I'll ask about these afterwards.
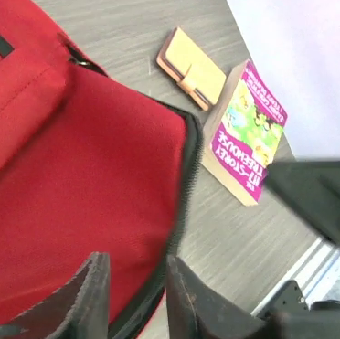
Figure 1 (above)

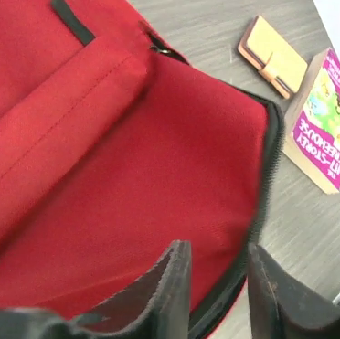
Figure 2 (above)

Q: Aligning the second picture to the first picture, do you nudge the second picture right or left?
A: Left
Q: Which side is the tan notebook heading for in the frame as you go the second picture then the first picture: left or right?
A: Left
